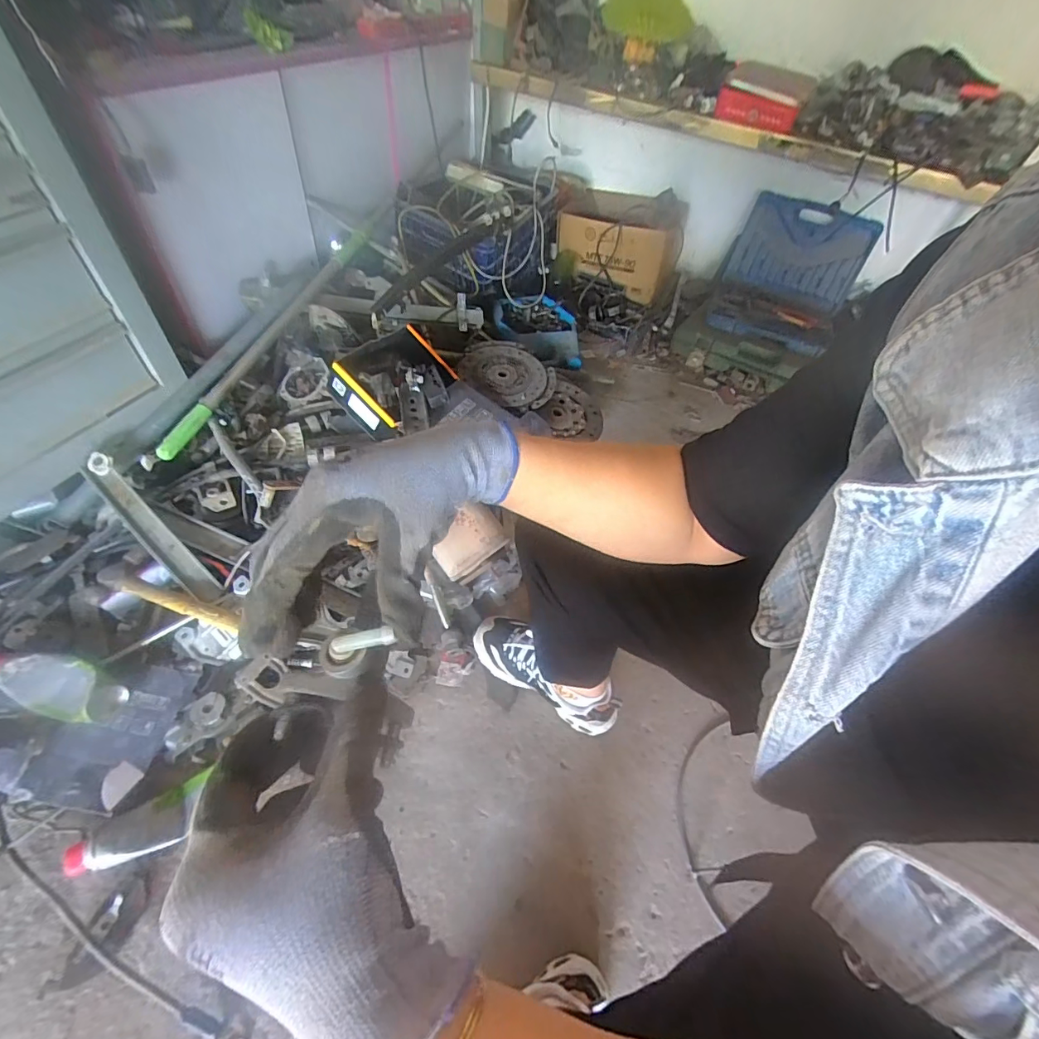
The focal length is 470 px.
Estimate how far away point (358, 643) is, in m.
0.239
